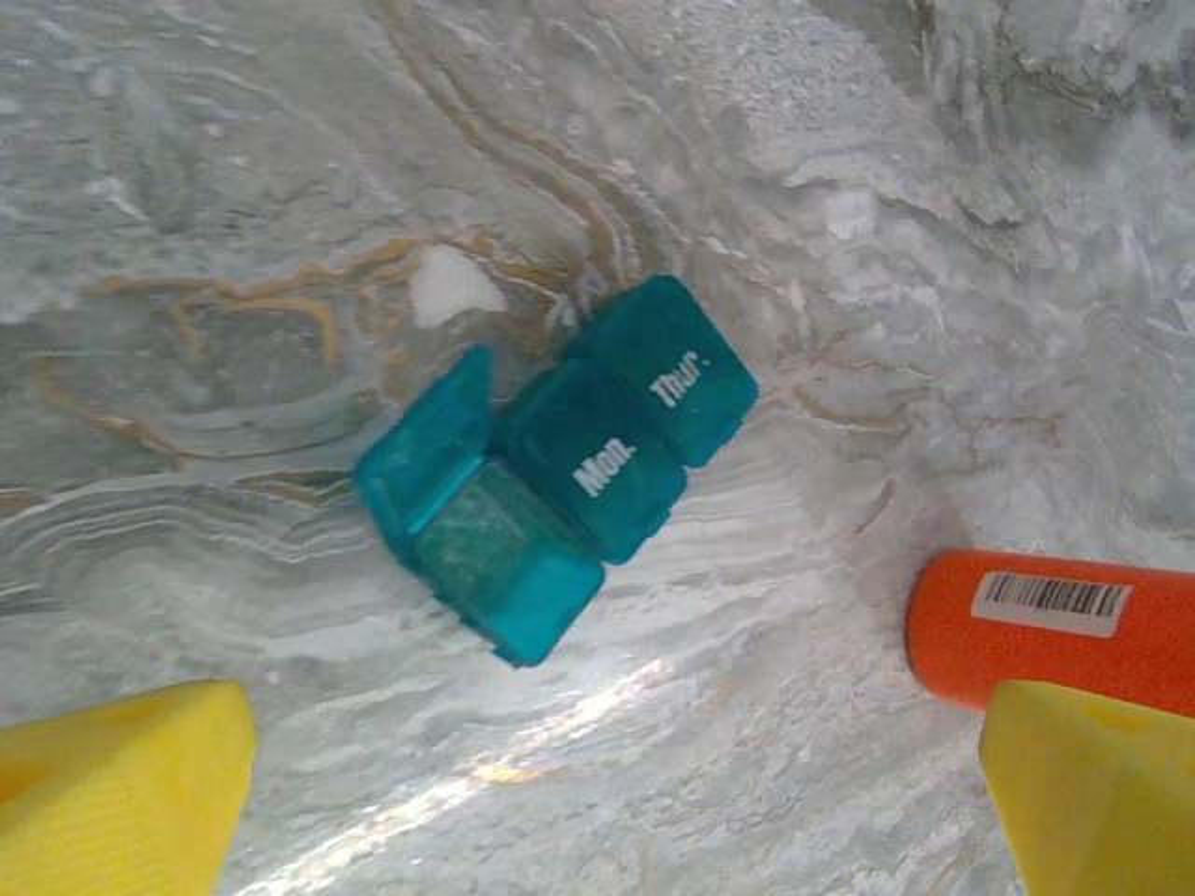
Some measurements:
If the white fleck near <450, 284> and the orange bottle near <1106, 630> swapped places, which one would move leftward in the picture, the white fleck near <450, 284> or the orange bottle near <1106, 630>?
the orange bottle

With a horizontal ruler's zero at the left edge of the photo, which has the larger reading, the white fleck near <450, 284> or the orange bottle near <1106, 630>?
the orange bottle

